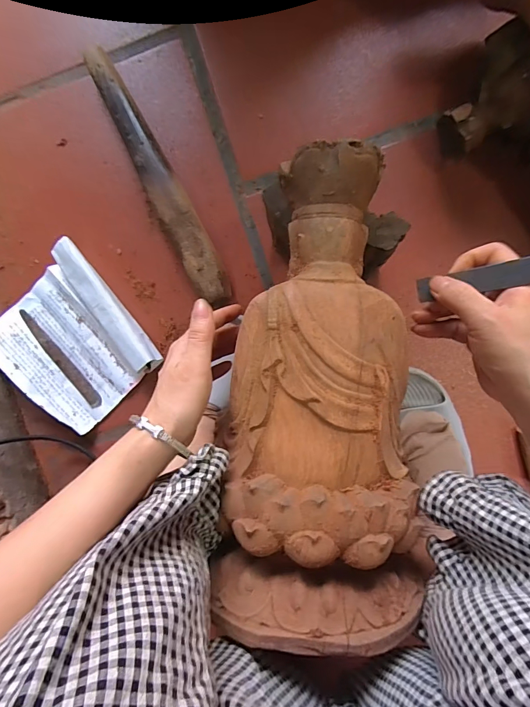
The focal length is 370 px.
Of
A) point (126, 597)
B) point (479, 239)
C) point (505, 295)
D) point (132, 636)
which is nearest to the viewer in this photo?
point (132, 636)

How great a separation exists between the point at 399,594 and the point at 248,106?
0.608m

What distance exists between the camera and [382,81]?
19.69 inches

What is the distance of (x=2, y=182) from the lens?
1.857 ft

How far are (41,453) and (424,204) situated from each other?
644mm

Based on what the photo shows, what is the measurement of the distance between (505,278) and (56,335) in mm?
553

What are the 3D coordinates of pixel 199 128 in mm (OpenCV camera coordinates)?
(-94, -321, 532)

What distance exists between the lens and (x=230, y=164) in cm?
52.4

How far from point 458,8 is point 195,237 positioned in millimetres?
459

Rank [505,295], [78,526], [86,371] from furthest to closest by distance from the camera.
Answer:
[86,371]
[505,295]
[78,526]

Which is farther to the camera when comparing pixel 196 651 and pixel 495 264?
pixel 495 264

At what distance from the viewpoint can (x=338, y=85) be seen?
50.3 cm

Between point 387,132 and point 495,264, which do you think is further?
point 387,132

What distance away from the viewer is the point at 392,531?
28.5cm

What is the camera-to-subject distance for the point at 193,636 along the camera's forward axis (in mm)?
199

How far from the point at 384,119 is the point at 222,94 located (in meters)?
0.232

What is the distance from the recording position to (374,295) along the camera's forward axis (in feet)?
0.975

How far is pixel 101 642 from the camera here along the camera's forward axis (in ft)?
0.539

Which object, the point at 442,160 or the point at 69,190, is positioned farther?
the point at 69,190

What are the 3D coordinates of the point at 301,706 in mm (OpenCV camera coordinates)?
(29, 277, 291)

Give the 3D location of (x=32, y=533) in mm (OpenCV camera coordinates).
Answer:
(-148, 115, 236)

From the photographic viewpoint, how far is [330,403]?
0.290m

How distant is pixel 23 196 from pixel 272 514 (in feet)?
1.902
